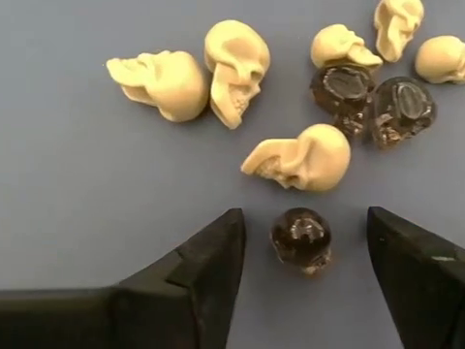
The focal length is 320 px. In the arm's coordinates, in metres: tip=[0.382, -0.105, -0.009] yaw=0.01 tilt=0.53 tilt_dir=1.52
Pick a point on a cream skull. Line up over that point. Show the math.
Cream skull: pixel (297, 159)
Where the gripper would land: (303, 227)
Offset right in the picture ≈ -0.004 m
Offset up in the picture ≈ 0.020 m
Picture right, in the arm's axes = (cos(yaw), sin(yaw)) = (cos(0.01), sin(0.01)) = (1.000, 0.010)
Picture up, in the arm's axes = (-sin(yaw), cos(yaw)) = (-0.010, 1.000)
Move = offset right × picture right + offset up × picture up = -0.004 × (1.000, 0.010) + 0.020 × (-0.010, 1.000) = (-0.004, 0.020) m
Goal = tip + move = (0.382, -0.105) + (-0.004, 0.020) = (0.378, -0.085) m
Length of the move = √((-0.004)² + 0.020²) = 0.02040 m
Lined up before moving (within 0.02 m)? 0.02040 ≥ 0.02, so no
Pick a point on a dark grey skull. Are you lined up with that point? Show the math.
Dark grey skull: pixel (301, 237)
Where the gripper would land: (303, 227)
Offset right in the picture ≈ -0.003 m
Offset up in the picture ≈ -0.004 m
Picture right, in the arm's axes = (cos(yaw), sin(yaw)) = (cos(0.01), sin(0.01)) = (1.000, 0.010)
Picture up, in the arm's axes = (-sin(yaw), cos(yaw)) = (-0.010, 1.000)
Move = offset right × picture right + offset up × picture up = -0.003 × (1.000, 0.010) + (-0.004) × (-0.010, 1.000) = (-0.003, -0.004) m
Goal = tip + move = (0.382, -0.105) + (-0.003, -0.004) = (0.379, -0.109) m
Length of the move = √((-0.003)² + (-0.004)²) = 0.005 m
Lined up (within 0.02 m)? 0.005 < 0.02, so yes
